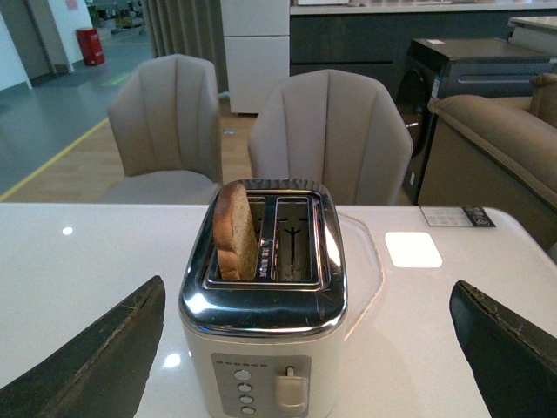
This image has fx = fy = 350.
if the hand moves 10in straight ahead, does it still fall short of the toaster at <265, 348>
Reply YES or NO. NO
How far must the fingertips go to be at the bread at <234, 232>? Answer in a sentence. The fingertips are 9.4in from the bread at <234, 232>.
Left/right offset of the toaster at <265, 348> with respect to the end effector? Tell me briefly. Roughly 0.7in left for the toaster at <265, 348>.
In the gripper frame, where vertically is the toaster at <265, 348> compared with the gripper's line of pointing? Tell me briefly. Around 6.3in down, I think.
